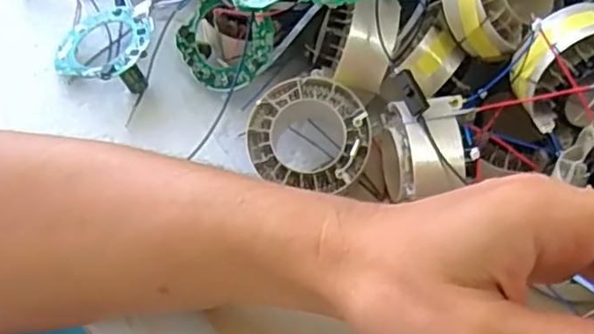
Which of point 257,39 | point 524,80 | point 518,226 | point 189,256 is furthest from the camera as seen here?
point 257,39

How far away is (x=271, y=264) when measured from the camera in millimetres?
247

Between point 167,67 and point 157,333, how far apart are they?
18.0 cm

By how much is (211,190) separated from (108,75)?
0.553 ft

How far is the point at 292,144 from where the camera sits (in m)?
0.391

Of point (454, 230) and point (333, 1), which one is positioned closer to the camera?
point (454, 230)

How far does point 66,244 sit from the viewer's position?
27.4 centimetres

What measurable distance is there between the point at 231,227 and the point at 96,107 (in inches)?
7.49

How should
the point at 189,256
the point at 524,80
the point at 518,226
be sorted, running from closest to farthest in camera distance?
1. the point at 518,226
2. the point at 189,256
3. the point at 524,80

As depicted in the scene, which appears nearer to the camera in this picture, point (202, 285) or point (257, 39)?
point (202, 285)

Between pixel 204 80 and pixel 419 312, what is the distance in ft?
0.818

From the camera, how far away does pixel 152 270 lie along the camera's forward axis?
27.1 cm

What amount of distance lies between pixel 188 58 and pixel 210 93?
0.027 metres

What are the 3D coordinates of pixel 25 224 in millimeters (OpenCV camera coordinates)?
(-113, 24, 272)

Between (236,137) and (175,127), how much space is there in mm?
37

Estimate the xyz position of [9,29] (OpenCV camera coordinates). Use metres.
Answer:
(-0.193, -0.092, 0.436)

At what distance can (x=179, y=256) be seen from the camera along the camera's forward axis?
26.4 centimetres

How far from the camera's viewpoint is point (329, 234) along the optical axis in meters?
0.242

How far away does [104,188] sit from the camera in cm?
27.3

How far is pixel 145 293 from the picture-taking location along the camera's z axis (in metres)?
0.276

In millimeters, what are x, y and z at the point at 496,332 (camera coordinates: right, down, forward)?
(61, 51, 194)

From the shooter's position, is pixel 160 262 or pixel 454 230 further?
pixel 160 262

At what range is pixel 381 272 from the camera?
220mm
